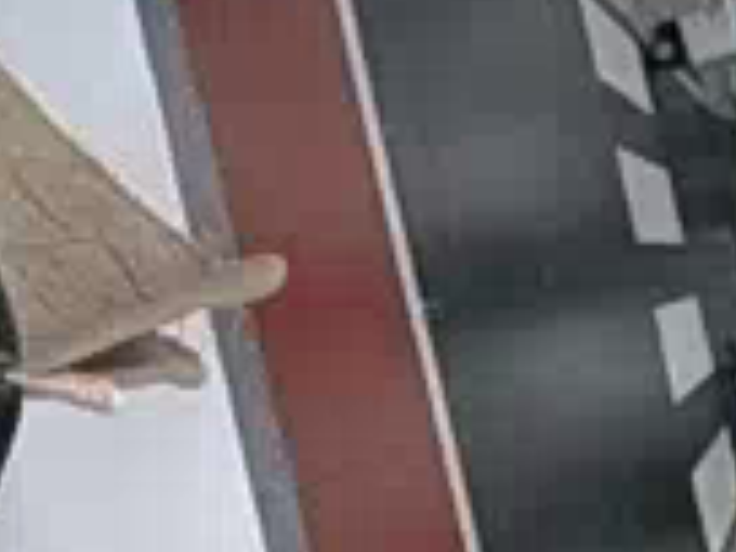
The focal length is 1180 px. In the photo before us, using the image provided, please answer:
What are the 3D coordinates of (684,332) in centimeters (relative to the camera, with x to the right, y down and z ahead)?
(200.3, 36.5, 735.9)

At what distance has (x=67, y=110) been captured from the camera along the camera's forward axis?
465 millimetres

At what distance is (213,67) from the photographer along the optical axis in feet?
8.164

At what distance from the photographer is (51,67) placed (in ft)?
1.519

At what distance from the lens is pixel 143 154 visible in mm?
504

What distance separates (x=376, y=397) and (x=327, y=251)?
1.223 ft

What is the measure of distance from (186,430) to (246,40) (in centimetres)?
226.9

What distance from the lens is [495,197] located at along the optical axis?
4182mm

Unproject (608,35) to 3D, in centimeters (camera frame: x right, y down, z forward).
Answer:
(151.1, -149.7, 743.8)

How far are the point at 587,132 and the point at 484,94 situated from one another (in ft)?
5.773

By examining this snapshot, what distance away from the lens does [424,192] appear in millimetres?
3503

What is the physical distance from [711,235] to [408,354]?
290.25 inches

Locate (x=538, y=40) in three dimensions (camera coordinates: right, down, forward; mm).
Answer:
(800, -1092, 5567)

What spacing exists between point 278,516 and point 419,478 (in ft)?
2.492

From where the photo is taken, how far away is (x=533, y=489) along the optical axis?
3.756m

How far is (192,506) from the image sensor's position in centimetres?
47.0

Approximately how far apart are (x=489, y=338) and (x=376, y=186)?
811 mm

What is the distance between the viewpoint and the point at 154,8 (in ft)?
7.488
